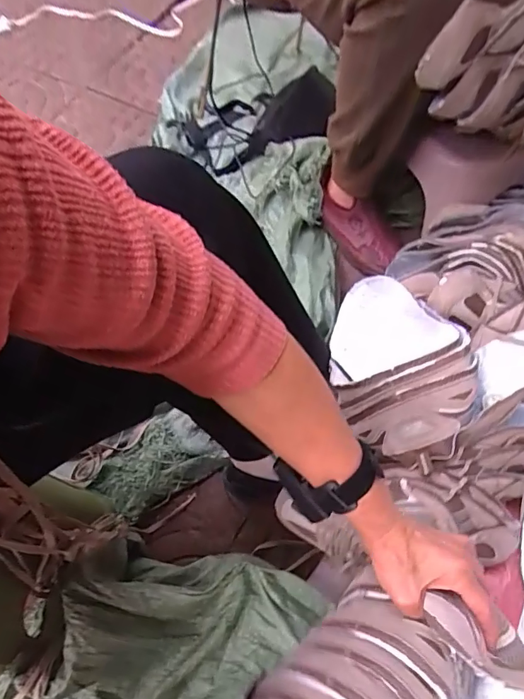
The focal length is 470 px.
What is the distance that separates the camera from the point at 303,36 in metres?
1.191

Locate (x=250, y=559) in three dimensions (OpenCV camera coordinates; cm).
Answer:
(-1.6, 26.9, 55.3)

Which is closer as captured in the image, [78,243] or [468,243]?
[78,243]

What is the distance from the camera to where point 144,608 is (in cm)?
52.9

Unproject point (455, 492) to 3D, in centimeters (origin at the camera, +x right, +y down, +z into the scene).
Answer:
(23.3, 17.4, 52.2)

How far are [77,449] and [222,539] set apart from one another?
1.053ft

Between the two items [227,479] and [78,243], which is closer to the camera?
[78,243]

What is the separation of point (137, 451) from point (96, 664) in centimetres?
31.8

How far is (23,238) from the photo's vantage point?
20.8 centimetres

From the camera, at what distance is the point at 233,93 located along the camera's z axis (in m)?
1.230

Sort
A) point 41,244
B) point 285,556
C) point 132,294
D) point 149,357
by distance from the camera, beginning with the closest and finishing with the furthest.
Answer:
point 41,244
point 132,294
point 149,357
point 285,556

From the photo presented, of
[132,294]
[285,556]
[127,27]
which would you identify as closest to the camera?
[132,294]

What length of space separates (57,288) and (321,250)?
0.776 metres

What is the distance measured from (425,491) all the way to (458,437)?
77 millimetres

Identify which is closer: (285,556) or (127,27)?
(285,556)

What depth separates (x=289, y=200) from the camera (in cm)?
97.8

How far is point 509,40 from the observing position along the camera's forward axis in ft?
2.044

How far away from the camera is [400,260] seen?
2.746 feet

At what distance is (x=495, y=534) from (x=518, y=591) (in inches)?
4.45

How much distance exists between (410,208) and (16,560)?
845 mm

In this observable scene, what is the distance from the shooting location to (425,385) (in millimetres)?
527

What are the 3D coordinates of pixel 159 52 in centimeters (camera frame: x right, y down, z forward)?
(-22.6, -64.7, 128.8)

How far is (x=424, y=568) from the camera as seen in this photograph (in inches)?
13.86
